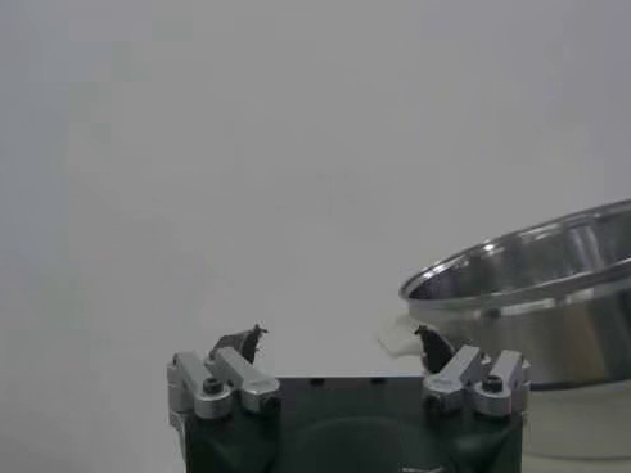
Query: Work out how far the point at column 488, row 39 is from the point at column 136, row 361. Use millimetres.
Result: 823 millimetres
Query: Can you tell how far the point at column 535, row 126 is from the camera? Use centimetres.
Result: 78.4 centimetres
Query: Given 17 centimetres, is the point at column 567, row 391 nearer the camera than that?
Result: No
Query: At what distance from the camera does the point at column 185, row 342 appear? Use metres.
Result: 0.673 metres
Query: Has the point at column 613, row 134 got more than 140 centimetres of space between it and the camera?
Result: No
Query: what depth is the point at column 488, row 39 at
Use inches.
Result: 30.2 inches
